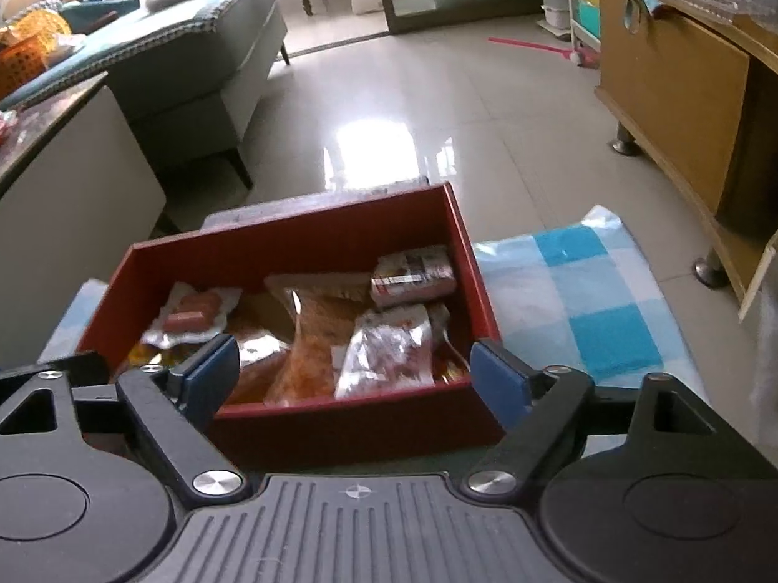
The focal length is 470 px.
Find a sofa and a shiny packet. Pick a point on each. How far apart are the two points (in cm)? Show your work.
Sofa: pixel (197, 66), depth ≈ 81.5 cm
Shiny packet: pixel (390, 353), depth ≈ 27.2 cm
Gap in the image plane ≈ 51.6 cm
Depth gap = 81.5 − 27.2 = 54.3 cm
Distance = √(gap in the image plane² + depth gap²) = √(51.6² + 54.3²) = 74.9 cm
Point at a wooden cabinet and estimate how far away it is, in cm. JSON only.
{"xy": [690, 110], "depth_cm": 48.9}
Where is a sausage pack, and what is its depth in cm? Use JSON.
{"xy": [191, 312], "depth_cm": 35.0}
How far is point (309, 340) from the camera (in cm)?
29.8
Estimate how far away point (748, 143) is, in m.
0.397
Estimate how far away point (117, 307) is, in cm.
33.8
